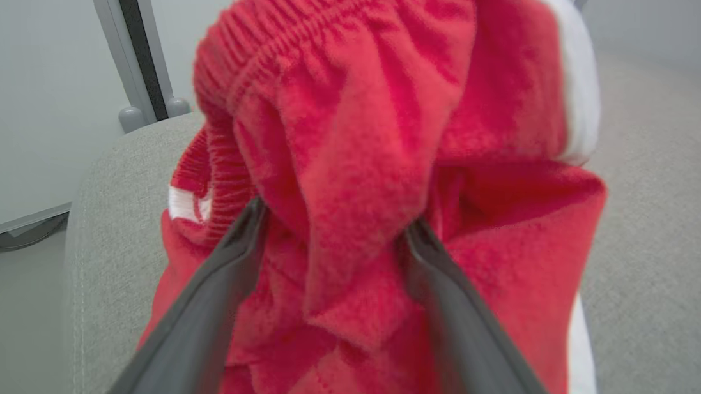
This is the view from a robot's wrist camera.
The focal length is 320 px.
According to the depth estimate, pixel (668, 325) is 0.192 meters from the camera.
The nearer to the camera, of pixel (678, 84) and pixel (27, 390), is pixel (27, 390).
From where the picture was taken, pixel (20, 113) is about 0.426 meters away.
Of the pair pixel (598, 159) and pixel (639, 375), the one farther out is pixel (598, 159).
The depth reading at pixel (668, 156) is 0.338 meters.
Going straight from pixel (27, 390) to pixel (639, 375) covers 0.692 meters.
